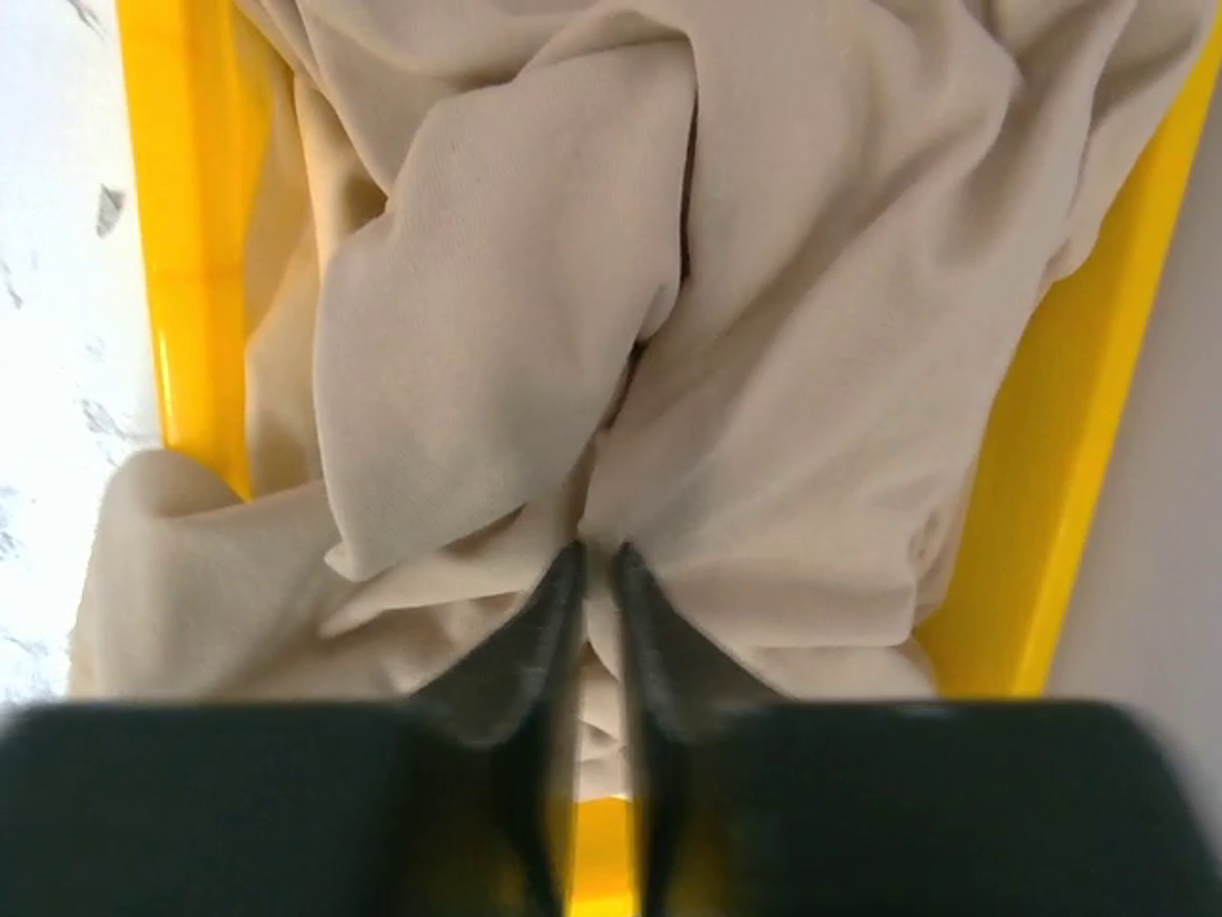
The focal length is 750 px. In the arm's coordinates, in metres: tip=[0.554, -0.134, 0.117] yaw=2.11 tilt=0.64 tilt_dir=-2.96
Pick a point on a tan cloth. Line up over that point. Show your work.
Tan cloth: pixel (697, 277)
Where the gripper would land: (597, 563)
Error right in the image ≈ 0.019 m
Error up in the image ≈ 0.055 m
Image right, in the arm's axes = (cos(yaw), sin(yaw)) = (cos(2.11), sin(2.11)) = (-0.513, 0.858)
Image up, in the arm's axes = (-sin(yaw), cos(yaw)) = (-0.858, -0.513)
Move = error right × image right + error up × image up = 0.019 × (-0.513, 0.858) + 0.055 × (-0.858, -0.513) = (-0.057, -0.012) m
Goal = tip + move = (0.554, -0.134) + (-0.057, -0.012) = (0.497, -0.146) m
Length of the move = √((-0.057)² + (-0.012)²) = 0.058 m
Lined up before moving (within 0.02 m)? 0.058 ≥ 0.02, so no
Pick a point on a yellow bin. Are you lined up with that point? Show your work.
Yellow bin: pixel (193, 58)
Where the gripper would land: (597, 563)
Error right in the image ≈ -0.069 m
Error up in the image ≈ 0.095 m
Image right, in the arm's axes = (cos(yaw), sin(yaw)) = (cos(2.11), sin(2.11)) = (-0.513, 0.858)
Image up, in the arm's axes = (-sin(yaw), cos(yaw)) = (-0.858, -0.513)
Move = error right × image right + error up × image up = -0.069 × (-0.513, 0.858) + 0.095 × (-0.858, -0.513) = (-0.046, -0.108) m
Goal = tip + move = (0.554, -0.134) + (-0.046, -0.108) = (0.508, -0.242) m
Length of the move = √((-0.046)² + (-0.108)²) = 0.117 m
Lined up (within 0.02 m)? 0.117 ≥ 0.02, so no
